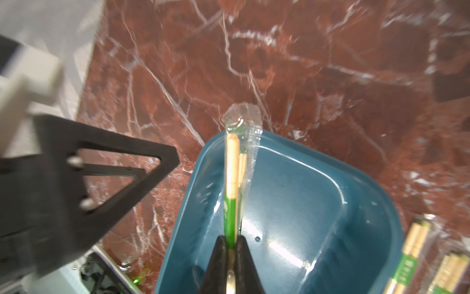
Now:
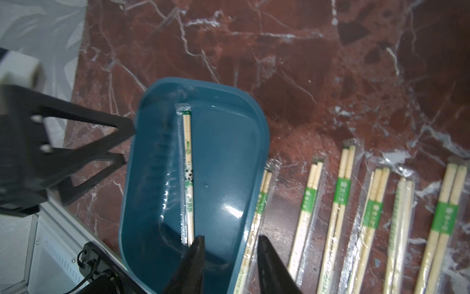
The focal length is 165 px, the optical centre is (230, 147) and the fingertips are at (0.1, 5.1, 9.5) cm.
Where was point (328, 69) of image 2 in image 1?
[411, 126]
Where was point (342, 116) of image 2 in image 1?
[419, 185]
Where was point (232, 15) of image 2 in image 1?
[294, 35]
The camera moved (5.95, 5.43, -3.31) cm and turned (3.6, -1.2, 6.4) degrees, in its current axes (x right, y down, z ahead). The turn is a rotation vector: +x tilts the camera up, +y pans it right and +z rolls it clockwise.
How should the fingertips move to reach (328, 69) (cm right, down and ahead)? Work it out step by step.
In image 1: (411, 126)
Lens distortion: small
With the camera's turn undone = (411, 126) rotated by (-3.6, 1.2, -6.4) degrees = (414, 116)
Shift in x = 414 - 328 = 86 px
Pixels from centre = 414 - 230 = 184 px
Depth = (focal length · move right - pixels from centre · move ahead) / shift = (165 · 5.95 - 184 · (-3.31)) / 86 = (981.75 - (-609.04)) / 86 = 1590.79 / 86 = 18.5 cm
Right of the camera ≈ 11.0 cm
Down from the camera ≈ -8.2 cm
From the fingertips = (right, down, depth) - fingertips = (11.0, -8.2, 18.5) - (0.1, 5.1, 9.5) = (10.9, -13.3, 9.0) cm
If I closed now, would that point be between the fingertips? no
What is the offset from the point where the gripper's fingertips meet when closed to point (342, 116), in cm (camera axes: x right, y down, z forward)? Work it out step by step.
In image 1: (419, 185)
Lens distortion: small
With the camera's turn undone = (419, 185) rotated by (-3.6, 1.2, -6.4) degrees = (434, 175)
Shift in x = 434 - 342 = 92 px
Pixels from centre = 434 - 230 = 204 px
Depth = (focal length · move right - pixels from centre · move ahead) / shift = (165 · 5.95 - 204 · (-3.31)) / 92 = (981.75 - (-675.24)) / 92 = 1656.99 / 92 = 18.0 cm
Right of the camera ≈ 12.3 cm
Down from the camera ≈ -3.1 cm
From the fingertips = (right, down, depth) - fingertips = (12.3, -3.1, 18.0) - (0.1, 5.1, 9.5) = (12.2, -8.2, 8.5) cm
If I closed now, would that point be between the fingertips? no
